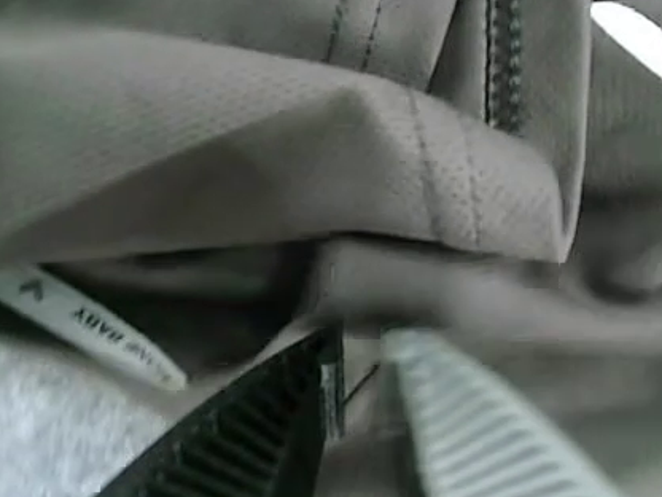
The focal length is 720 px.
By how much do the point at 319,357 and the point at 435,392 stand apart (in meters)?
0.024

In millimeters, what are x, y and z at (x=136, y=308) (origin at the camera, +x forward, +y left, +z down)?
(147, 39, 12)

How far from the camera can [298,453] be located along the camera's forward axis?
0.107m

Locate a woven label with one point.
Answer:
(77, 316)

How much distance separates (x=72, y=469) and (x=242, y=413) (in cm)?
8.0

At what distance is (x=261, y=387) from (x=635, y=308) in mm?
71

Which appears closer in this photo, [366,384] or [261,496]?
[261,496]

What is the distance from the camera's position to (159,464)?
0.094 m

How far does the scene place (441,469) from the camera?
0.303 ft

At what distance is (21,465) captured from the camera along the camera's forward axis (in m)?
0.168

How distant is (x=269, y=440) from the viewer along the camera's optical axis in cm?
10.3

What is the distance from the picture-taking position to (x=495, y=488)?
87 mm

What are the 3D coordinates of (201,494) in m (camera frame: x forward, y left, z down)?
(0.091, 0.016, 0.030)

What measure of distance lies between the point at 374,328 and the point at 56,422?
7.9cm

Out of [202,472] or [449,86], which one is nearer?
[202,472]

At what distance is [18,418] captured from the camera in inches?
6.55

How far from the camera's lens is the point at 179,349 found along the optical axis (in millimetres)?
148
